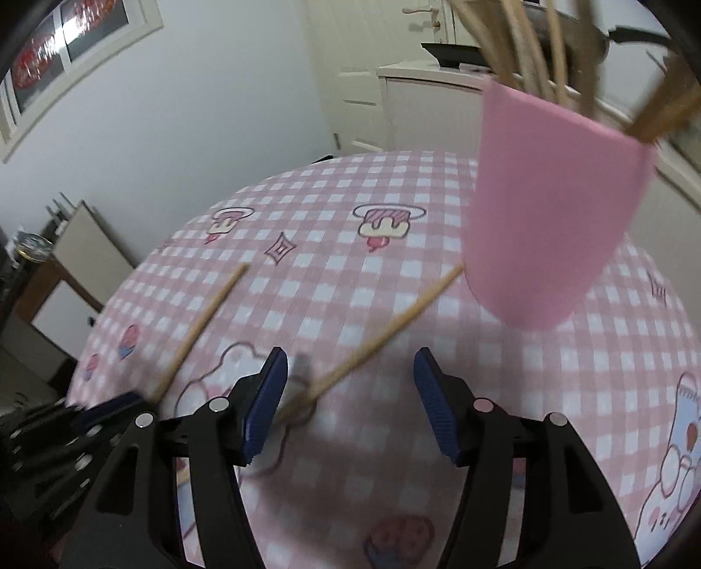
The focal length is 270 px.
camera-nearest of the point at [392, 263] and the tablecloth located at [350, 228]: the point at [392, 263]
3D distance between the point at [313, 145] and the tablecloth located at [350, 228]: 154 cm
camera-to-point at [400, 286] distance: 15 cm
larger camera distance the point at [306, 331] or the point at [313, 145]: the point at [313, 145]
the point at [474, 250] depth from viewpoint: 13 cm
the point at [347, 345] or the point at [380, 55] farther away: the point at [380, 55]
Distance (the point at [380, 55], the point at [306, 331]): 117 cm
